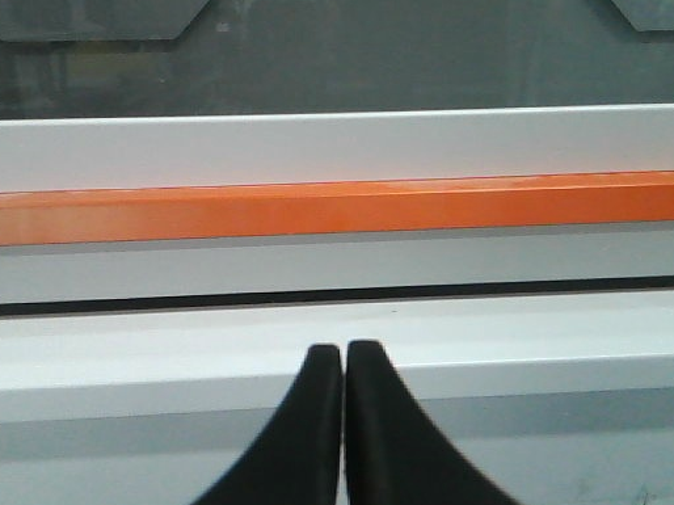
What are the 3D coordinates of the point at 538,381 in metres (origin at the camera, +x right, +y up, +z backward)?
(0.101, -0.064, -0.324)

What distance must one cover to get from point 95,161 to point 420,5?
0.777m

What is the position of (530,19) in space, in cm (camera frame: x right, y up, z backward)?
(30.5, 36.9, -99.9)

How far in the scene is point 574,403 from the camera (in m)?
0.335

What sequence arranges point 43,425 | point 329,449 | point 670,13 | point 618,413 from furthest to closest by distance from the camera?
point 670,13 → point 618,413 → point 43,425 → point 329,449

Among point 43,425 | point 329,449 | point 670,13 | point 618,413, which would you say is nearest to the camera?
point 329,449

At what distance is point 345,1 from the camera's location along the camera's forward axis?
977mm

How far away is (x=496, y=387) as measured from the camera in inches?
12.73

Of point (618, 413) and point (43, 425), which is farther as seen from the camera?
point (618, 413)

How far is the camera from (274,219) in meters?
0.325

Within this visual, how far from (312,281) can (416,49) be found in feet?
2.453

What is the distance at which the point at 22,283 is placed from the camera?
35.2 centimetres

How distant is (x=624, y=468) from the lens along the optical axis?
1.168 ft

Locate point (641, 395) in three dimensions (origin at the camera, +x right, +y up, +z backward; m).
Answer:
(0.158, -0.074, -0.336)

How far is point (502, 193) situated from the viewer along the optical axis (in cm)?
33.0

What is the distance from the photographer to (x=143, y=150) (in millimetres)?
331

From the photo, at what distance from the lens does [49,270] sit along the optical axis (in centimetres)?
35.0

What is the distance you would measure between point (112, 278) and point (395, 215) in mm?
159

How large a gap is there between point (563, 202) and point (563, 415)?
0.363 feet

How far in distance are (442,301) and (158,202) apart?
0.162m

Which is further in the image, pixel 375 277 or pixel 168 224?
pixel 375 277

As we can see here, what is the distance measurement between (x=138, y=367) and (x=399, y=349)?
0.419 ft

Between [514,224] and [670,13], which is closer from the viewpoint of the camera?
[514,224]
